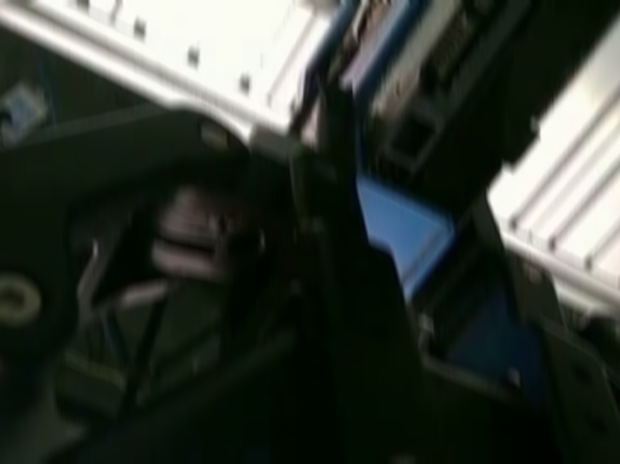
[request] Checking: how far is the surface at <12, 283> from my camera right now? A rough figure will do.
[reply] 7 centimetres
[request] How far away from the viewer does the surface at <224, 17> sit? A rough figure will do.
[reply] 45 centimetres
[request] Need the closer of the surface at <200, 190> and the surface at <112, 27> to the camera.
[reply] The surface at <200, 190>
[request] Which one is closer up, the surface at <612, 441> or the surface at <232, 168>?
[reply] The surface at <612, 441>
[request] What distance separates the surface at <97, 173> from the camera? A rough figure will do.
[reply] 9 centimetres
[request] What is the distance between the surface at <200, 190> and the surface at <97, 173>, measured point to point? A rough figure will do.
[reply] 2 centimetres
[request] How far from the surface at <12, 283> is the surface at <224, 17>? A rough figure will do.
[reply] 41 centimetres
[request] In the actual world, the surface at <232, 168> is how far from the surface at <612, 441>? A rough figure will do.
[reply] 7 centimetres
